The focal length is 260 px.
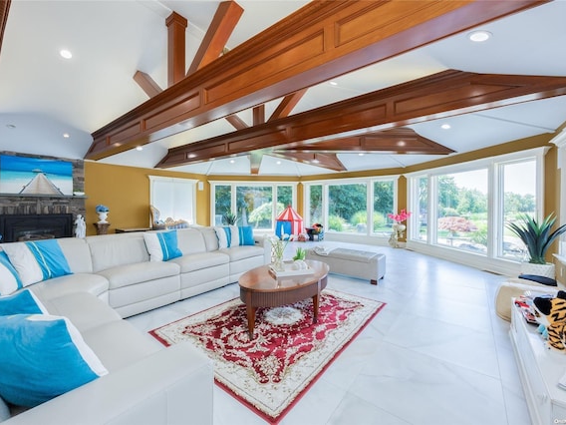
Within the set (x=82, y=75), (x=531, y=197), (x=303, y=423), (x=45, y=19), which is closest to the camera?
(x=303, y=423)

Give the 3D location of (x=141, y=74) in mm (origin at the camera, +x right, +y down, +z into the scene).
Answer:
(-2074, -2010, 3699)

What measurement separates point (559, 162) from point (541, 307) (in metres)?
2.75

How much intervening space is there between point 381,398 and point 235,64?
9.32 feet

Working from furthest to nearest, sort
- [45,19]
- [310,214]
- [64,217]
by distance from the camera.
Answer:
1. [310,214]
2. [64,217]
3. [45,19]

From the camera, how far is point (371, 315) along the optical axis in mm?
3047

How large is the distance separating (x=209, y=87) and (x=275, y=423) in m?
2.79

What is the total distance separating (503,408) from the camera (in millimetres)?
1772

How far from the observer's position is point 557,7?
1533mm

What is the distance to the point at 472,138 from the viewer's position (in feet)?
15.6

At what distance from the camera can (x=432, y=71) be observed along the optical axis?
8.97 ft

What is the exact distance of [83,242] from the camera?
124 inches

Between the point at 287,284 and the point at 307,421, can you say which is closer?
the point at 307,421

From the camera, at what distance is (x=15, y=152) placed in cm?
485

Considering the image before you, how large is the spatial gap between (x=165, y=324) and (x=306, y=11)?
3.15 metres

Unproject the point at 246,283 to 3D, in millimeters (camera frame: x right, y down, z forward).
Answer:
(-393, 754, 2750)

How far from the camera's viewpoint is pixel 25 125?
179 inches

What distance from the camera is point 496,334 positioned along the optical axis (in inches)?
106

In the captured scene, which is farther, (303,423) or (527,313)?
(527,313)

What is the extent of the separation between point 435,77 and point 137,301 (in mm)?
4069

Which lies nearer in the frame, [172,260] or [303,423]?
[303,423]

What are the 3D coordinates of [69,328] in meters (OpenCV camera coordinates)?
(-0.83, 0.45, 0.97)

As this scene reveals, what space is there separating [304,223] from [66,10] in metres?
7.93
